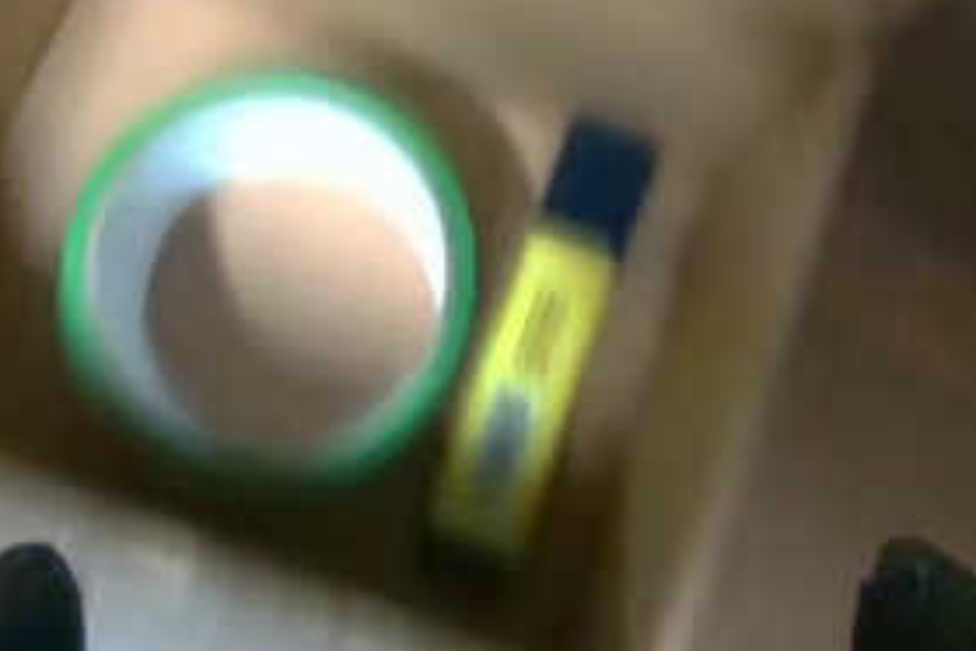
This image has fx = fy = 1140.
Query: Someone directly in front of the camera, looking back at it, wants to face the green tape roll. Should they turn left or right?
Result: right
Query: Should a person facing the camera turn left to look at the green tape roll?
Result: no
